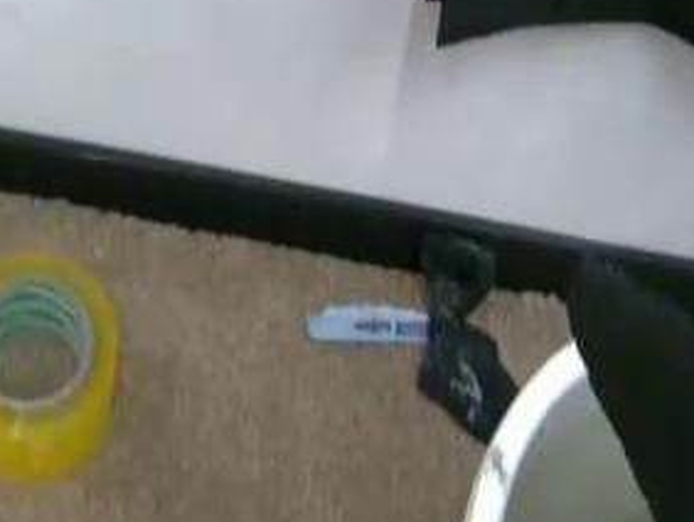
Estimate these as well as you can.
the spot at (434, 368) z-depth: 26.2 inches
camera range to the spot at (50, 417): 19.4 inches
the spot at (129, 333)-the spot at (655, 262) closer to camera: the spot at (129, 333)
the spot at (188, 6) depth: 21.4 inches
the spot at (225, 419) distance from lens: 22.9 inches
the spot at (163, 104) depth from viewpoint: 23.3 inches
